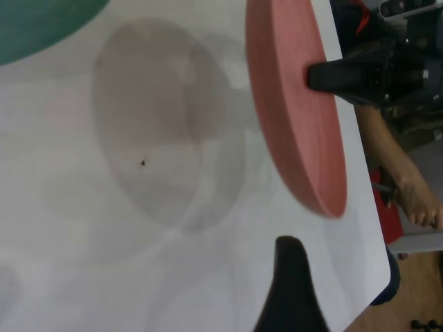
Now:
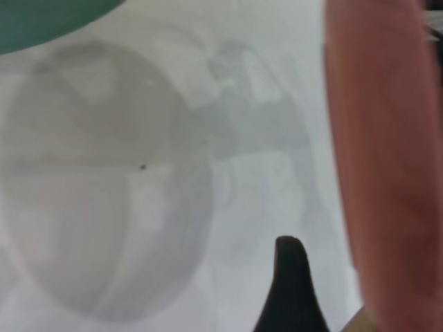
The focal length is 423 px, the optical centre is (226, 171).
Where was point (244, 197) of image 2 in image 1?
[243, 192]
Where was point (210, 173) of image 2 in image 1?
[208, 170]
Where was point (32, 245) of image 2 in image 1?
[39, 237]
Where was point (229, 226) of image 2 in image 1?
[229, 219]
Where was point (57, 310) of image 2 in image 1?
[64, 295]
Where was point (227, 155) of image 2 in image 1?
[224, 153]
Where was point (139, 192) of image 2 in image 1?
[138, 189]
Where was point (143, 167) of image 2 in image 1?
[141, 165]
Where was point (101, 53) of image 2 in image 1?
[97, 64]
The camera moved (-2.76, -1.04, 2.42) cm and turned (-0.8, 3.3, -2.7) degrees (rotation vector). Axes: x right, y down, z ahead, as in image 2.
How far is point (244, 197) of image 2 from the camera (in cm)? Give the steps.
In image 1: (243, 192)
Lens distortion: small
With the camera's turn undone = (243, 192) rotated by (0.8, -3.3, 2.7) degrees = (218, 186)
Shift in x = 218 - 244 = -26 px
Pixels from centre = 218 - 226 = -8 px
Depth = (focal length · move right - pixels from centre · move ahead) / shift = (423 · (-2.76) - (-8) · 2.42) / (-26) = (-1167.48 - (-19.36)) / (-26) = -1148.12 / (-26) = 44.2 cm
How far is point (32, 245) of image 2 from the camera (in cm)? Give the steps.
In image 1: (39, 237)
Lens distortion: small
With the camera's turn undone = (39, 237) rotated by (0.8, -3.3, 2.7) degrees = (7, 223)
Shift in x = 7 - 32 = -25 px
Pixels from centre = 7 - 226 = -219 px
Depth = (focal length · move right - pixels from centre · move ahead) / shift = (423 · (-2.76) - (-219) · 2.42) / (-25) = (-1167.48 - (-529.98)) / (-25) = -637.5 / (-25) = 25.5 cm
